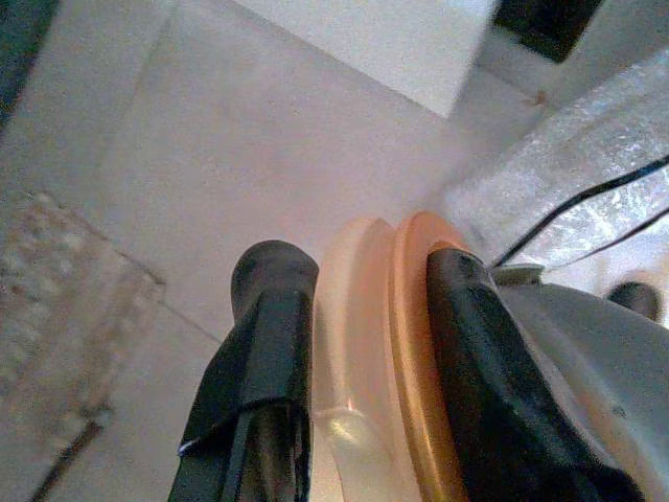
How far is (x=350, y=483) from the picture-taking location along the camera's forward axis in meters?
0.069

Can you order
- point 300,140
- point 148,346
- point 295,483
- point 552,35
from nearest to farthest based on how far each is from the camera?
point 295,483 < point 552,35 < point 300,140 < point 148,346

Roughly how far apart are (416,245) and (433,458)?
0.157 feet

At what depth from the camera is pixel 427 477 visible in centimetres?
6.3

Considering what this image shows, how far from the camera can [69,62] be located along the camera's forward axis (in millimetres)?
779

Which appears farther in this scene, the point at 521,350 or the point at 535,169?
the point at 535,169

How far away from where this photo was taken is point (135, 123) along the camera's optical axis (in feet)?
2.463

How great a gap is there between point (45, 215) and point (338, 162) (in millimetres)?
585

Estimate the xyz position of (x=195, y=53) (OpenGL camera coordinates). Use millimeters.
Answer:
(-237, 327, -703)

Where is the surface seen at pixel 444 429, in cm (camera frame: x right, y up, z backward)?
(1.7, -2.8, -6.6)

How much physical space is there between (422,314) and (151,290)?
79.7 centimetres

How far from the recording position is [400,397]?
2.74 inches

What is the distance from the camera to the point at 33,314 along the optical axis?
848 mm

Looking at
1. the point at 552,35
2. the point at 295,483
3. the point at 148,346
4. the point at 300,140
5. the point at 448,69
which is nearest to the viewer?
the point at 295,483

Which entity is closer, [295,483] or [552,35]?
[295,483]

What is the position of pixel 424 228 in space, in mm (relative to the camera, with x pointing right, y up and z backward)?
(22, 6, -110)

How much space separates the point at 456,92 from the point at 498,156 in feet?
0.449

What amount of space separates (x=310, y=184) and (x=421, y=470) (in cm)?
64.1

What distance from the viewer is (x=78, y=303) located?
827 mm

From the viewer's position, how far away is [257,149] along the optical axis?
70.0 centimetres

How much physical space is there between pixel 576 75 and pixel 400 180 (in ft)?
0.894

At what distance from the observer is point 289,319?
6.9 centimetres

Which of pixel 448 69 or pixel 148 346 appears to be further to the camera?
pixel 148 346
